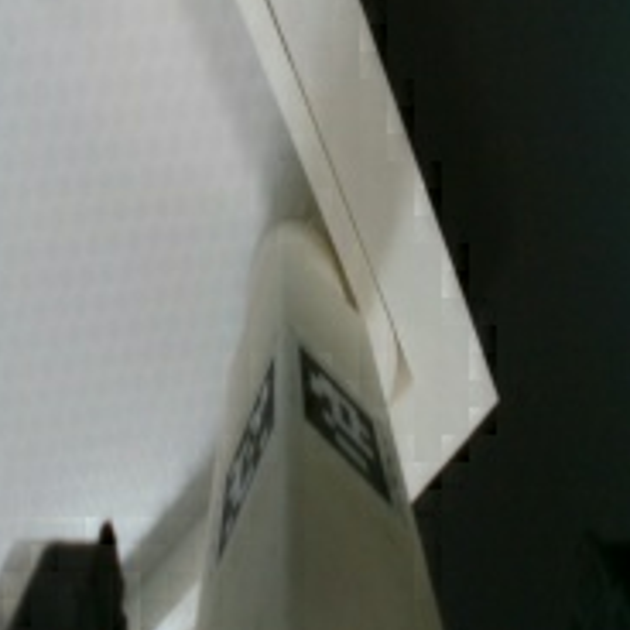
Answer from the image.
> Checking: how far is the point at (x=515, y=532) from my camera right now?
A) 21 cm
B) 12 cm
A
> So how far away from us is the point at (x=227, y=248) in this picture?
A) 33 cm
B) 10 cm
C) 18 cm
C
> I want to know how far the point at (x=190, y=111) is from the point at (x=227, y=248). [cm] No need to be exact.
3 cm
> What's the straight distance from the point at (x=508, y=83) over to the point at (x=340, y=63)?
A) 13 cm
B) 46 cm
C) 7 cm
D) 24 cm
C
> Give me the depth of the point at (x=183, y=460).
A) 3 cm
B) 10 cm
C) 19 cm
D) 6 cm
C
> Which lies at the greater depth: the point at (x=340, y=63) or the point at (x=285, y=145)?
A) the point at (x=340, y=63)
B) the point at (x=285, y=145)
B
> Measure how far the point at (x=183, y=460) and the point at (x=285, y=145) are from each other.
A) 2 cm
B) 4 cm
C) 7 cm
C
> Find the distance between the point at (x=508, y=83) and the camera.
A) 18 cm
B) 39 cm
A
